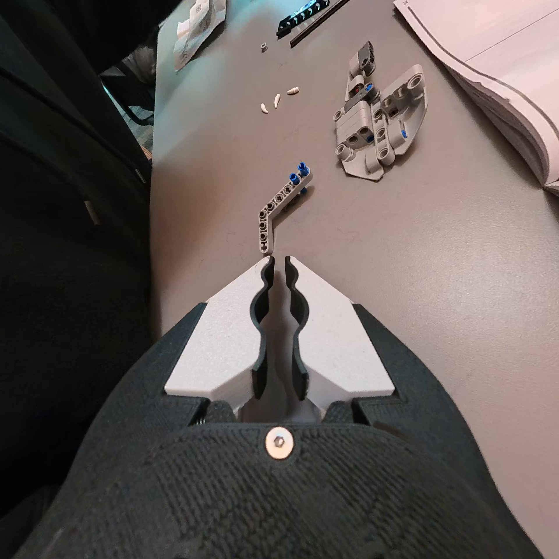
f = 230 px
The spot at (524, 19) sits 0.13 m from the camera.
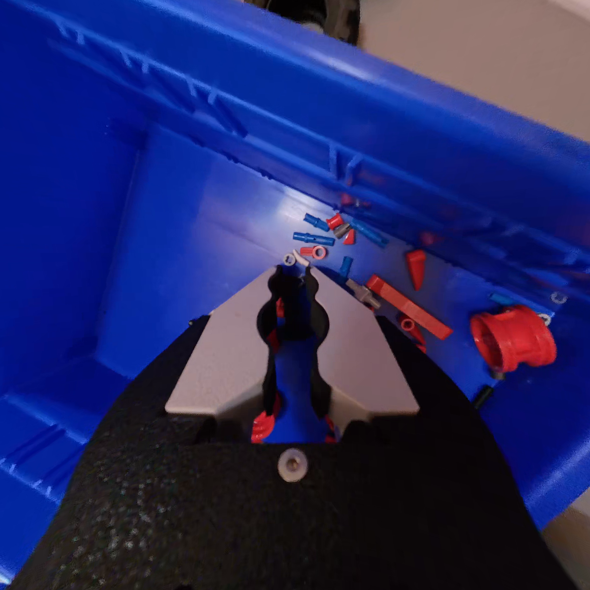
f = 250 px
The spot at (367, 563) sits 0.04 m from the camera.
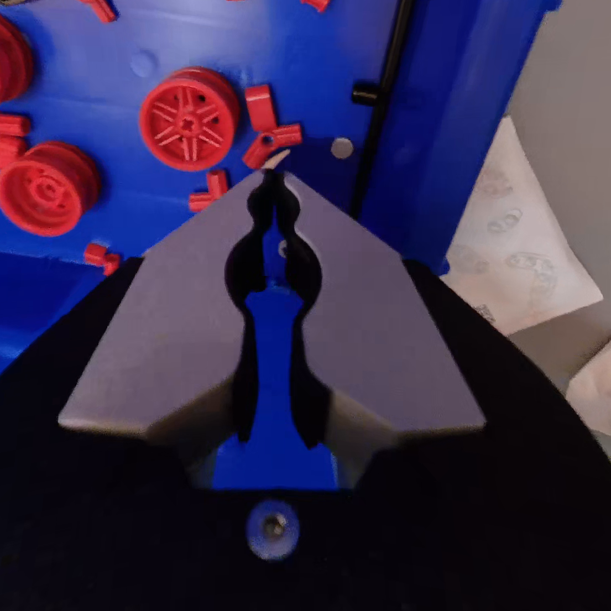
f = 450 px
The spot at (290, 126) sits 0.15 m from the camera.
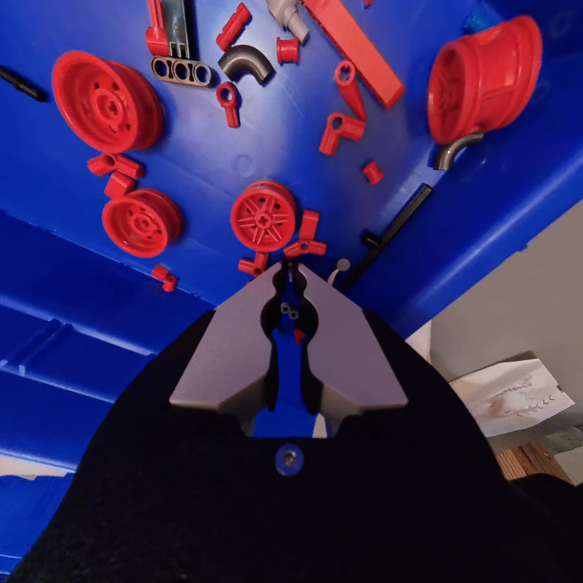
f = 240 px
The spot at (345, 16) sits 0.08 m from the camera.
